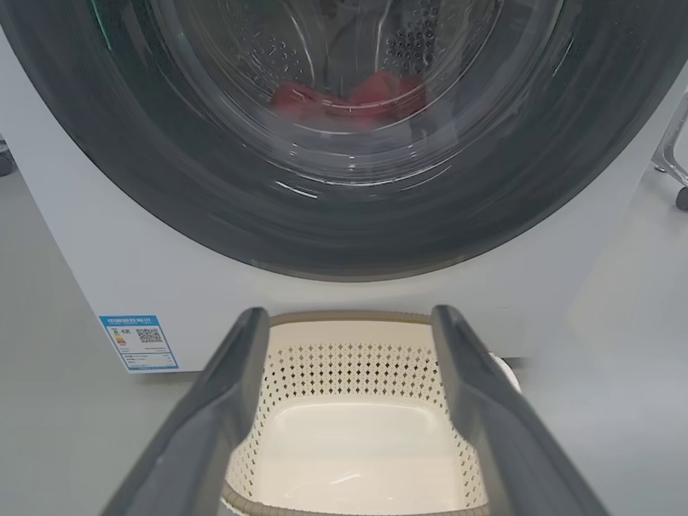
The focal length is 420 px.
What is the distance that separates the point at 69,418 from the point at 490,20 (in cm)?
61.4

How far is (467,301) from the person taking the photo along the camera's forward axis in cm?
46.4

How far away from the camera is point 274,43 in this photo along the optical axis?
35.4 cm

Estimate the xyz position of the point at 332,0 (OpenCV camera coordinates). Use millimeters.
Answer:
(-10, -213, 333)

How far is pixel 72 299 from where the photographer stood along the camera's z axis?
0.643 metres

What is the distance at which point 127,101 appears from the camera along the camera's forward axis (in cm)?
28.8

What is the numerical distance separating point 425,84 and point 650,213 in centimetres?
80.1

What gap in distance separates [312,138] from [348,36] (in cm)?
9.4

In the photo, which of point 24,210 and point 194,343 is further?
point 24,210

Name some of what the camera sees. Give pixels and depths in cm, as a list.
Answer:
- clothes (351,101): 39.8 cm
- blue label (137,342): 47.5 cm
- washing machine door (137,170): 31.0 cm

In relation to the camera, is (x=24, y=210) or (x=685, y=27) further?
(x=24, y=210)

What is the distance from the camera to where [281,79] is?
384mm

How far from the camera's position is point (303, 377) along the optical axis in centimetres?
49.0

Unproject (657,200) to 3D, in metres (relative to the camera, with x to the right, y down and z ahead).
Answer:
(0.729, -0.134, 0.943)

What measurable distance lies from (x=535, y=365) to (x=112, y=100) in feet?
1.896

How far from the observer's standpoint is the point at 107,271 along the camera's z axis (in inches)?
15.95

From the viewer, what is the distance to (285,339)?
1.496ft

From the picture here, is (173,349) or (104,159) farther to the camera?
(173,349)
